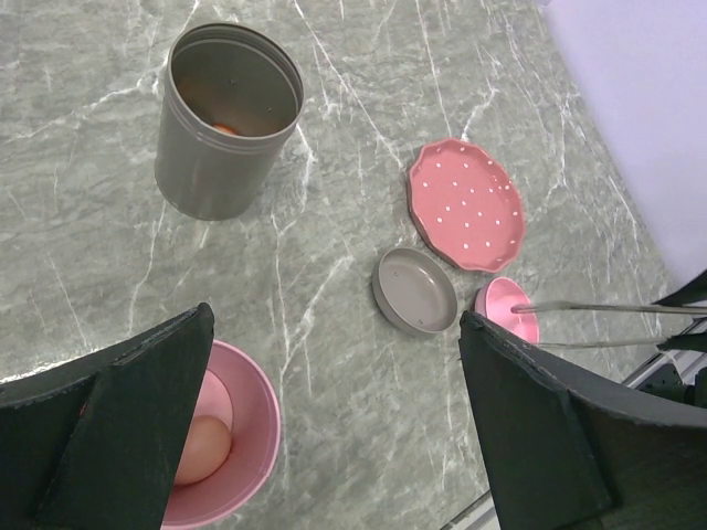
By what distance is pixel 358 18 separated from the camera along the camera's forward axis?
62.9 centimetres

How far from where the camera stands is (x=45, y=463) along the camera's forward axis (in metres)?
0.07

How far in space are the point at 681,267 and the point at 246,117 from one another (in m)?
0.86

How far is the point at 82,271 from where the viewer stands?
38.0 cm

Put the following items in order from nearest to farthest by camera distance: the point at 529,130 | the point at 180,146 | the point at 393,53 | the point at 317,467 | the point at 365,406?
the point at 180,146 < the point at 317,467 < the point at 365,406 < the point at 393,53 < the point at 529,130

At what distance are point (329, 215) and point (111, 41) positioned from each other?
0.29m

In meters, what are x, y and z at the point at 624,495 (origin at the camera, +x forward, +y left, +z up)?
(0.062, -0.039, -0.033)

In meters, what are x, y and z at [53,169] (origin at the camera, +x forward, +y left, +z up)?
(0.393, 0.274, 0.090)

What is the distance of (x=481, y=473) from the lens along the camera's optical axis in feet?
1.64

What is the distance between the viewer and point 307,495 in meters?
0.41

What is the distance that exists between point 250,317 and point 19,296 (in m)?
0.19

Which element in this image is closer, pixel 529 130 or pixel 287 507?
pixel 287 507

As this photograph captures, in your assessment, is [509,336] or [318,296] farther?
[318,296]

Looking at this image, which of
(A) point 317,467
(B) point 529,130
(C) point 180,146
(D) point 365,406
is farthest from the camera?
(B) point 529,130

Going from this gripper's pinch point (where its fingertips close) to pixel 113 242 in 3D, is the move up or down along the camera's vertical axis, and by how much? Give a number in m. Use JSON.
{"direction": "up", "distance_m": 0.041}

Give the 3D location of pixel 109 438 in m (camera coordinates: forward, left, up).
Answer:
(0.088, 0.050, -0.035)

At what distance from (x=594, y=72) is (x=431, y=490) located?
0.86 metres

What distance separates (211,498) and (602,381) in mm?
274

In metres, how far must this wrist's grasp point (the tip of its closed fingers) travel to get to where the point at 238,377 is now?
0.21

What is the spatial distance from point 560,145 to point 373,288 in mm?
507

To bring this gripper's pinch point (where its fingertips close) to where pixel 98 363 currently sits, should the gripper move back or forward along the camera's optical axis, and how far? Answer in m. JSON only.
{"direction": "back", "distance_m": 0.056}

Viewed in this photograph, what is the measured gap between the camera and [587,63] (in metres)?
0.87

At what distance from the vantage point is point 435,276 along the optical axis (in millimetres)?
548

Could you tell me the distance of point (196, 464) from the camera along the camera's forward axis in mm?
337

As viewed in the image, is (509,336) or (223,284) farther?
(223,284)

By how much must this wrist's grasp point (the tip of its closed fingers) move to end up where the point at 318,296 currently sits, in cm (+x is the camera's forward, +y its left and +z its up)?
(32.5, 3.1, -1.4)

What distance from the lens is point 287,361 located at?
438mm
